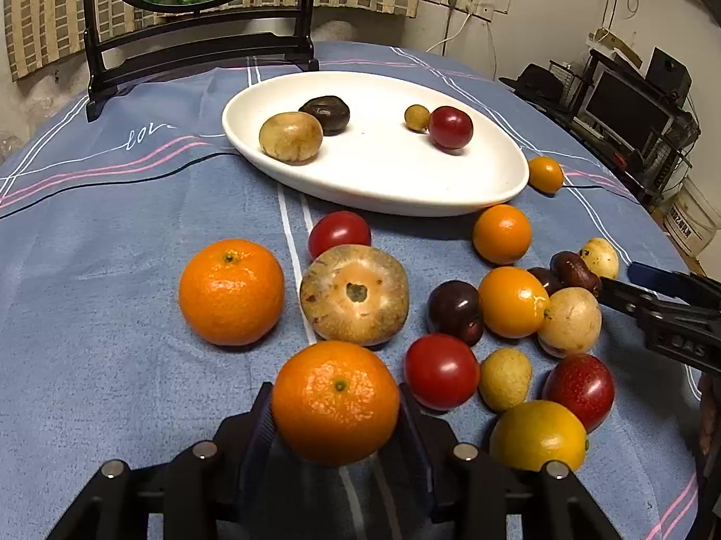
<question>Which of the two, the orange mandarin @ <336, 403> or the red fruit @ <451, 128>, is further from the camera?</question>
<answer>red fruit</answer>
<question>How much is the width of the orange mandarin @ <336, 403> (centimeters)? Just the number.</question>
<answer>4.1</answer>
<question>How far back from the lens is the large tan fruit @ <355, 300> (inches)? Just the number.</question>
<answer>4.9</answer>
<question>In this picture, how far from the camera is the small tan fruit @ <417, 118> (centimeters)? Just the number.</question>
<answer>25.5</answer>
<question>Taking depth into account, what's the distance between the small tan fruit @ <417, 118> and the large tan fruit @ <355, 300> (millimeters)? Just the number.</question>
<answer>230</answer>
